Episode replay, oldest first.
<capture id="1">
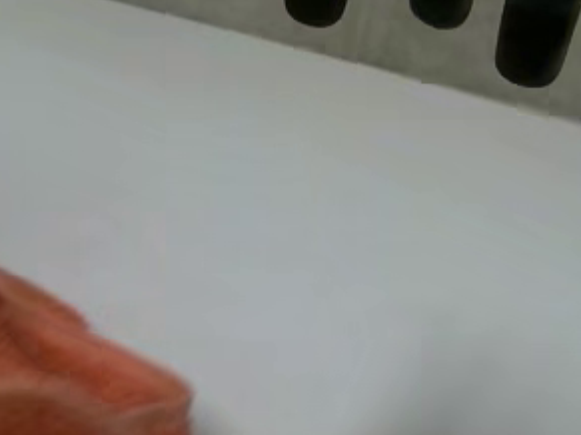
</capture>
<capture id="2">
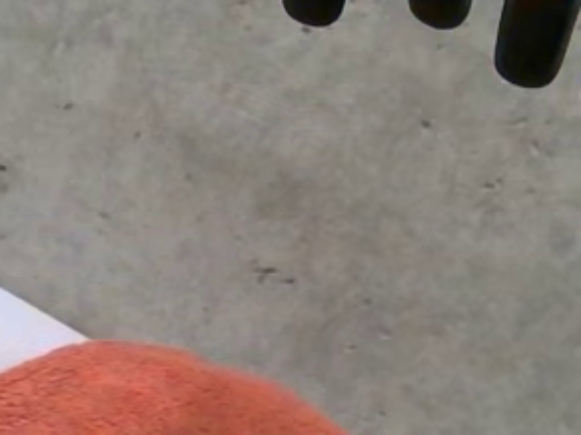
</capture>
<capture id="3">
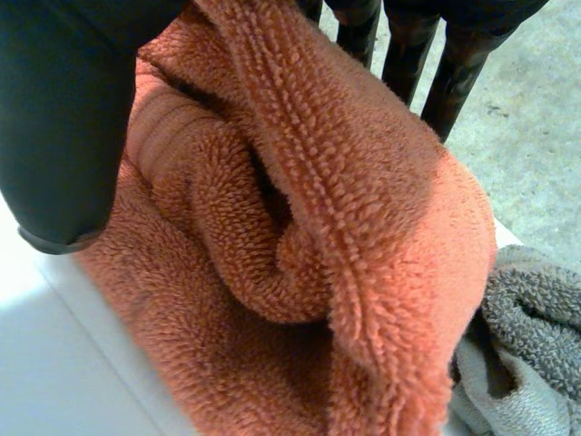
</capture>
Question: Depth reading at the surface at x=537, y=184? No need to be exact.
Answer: 0.49 m

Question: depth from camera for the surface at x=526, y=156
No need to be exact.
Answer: 0.49 m

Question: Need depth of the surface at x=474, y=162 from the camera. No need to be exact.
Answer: 0.52 m

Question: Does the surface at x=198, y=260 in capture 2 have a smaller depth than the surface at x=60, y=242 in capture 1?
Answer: no

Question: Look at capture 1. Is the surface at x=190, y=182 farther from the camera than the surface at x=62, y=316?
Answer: yes

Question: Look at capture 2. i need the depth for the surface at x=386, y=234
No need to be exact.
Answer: 0.54 m

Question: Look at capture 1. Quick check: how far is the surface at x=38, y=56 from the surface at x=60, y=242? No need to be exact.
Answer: 0.31 m

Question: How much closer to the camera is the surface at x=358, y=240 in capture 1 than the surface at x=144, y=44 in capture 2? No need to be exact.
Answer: 0.10 m

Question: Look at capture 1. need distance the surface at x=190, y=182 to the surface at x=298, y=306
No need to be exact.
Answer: 0.14 m

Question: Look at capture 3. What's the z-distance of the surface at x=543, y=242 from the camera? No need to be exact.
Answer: 0.51 m

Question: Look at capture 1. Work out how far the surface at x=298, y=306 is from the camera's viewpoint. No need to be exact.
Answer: 0.38 m

